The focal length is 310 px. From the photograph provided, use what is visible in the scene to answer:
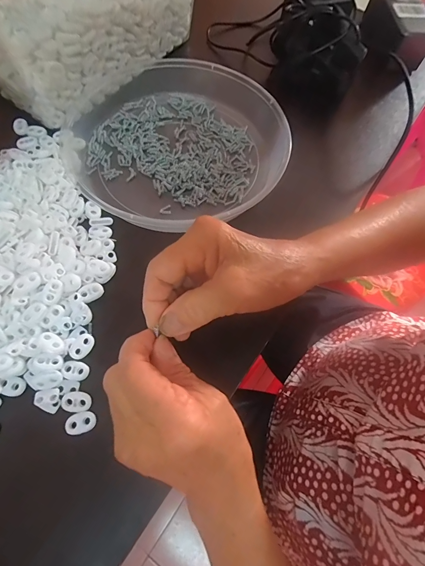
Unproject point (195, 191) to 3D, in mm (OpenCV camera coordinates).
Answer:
(-18, -99, 341)

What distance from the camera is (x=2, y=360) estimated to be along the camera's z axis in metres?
0.246

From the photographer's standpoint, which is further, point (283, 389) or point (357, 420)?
point (283, 389)

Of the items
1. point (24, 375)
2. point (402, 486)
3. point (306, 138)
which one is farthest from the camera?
point (306, 138)

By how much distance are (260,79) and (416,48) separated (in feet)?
0.686

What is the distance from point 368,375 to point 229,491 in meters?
0.185

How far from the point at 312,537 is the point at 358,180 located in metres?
0.369

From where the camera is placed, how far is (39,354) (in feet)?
0.844

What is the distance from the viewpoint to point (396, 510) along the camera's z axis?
0.205m

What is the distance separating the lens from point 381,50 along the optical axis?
406 millimetres

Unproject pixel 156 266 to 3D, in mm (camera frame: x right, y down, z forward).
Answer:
(-36, -11, 200)

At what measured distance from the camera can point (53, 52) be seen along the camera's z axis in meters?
0.309

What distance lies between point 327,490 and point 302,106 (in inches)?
16.88

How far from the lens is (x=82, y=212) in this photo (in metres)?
0.321

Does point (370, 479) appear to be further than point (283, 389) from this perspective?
No

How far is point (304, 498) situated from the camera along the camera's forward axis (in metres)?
0.290

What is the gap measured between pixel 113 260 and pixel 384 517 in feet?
0.959

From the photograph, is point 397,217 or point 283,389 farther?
point 283,389

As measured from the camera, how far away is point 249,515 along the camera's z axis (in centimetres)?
19.4

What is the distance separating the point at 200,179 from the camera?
0.345m

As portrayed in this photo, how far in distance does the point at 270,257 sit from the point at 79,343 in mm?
179

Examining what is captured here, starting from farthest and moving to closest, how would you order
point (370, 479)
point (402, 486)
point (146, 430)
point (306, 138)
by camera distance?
point (306, 138) > point (370, 479) > point (402, 486) > point (146, 430)

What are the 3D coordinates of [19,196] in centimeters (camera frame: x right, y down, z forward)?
(-18.8, -8.4, 30.5)
